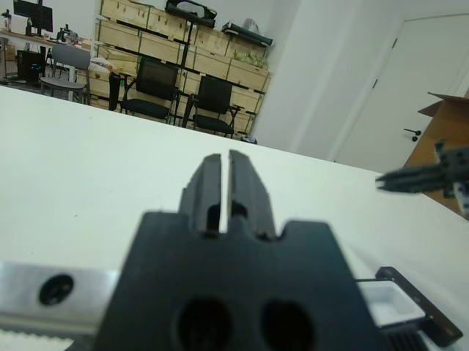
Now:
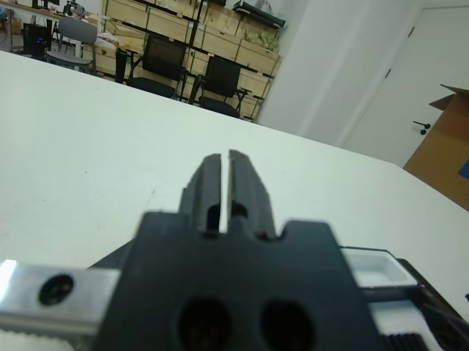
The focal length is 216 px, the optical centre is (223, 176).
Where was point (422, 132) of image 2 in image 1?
[413, 139]
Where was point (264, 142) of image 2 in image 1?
[258, 162]
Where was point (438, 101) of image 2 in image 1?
[427, 108]
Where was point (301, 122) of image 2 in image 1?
[294, 134]
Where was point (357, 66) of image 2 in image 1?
[344, 79]
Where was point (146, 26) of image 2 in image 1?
[138, 50]
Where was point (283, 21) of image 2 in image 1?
[271, 40]
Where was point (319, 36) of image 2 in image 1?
[306, 53]
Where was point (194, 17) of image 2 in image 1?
[185, 40]
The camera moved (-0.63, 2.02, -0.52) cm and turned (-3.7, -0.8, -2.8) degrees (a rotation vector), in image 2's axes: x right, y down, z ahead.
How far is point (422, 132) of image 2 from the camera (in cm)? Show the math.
In image 1: (413, 139)
Lens distortion: small
Without the rotation = (413, 139) rotated by (3.7, 0.8, 2.8) degrees = (423, 134)
Disparity in y = 134 - 132 = 2 px, too small to triangulate
Depth ~ 216.8 cm
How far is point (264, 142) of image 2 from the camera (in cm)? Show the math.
In image 1: (258, 162)
Lens distortion: small
Without the rotation = (258, 162) rotated by (3.7, 0.8, 2.8) degrees = (262, 150)
Disparity in y = 150 - 142 = 8 px, too small to triangulate
Depth ~ 58.5 cm
